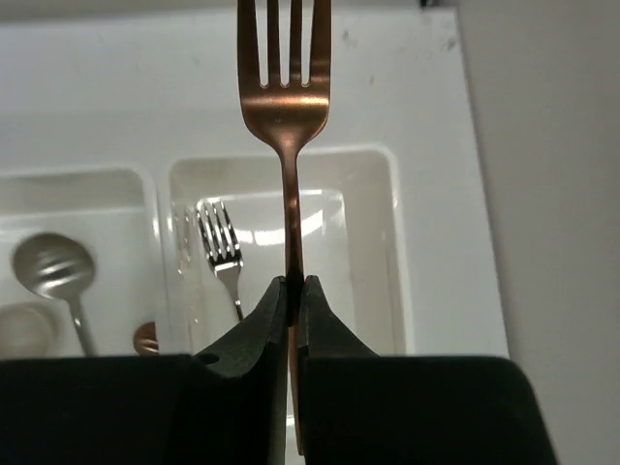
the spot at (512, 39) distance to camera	30.5 centimeters
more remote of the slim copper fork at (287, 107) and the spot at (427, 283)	the spot at (427, 283)
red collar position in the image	red collar not found
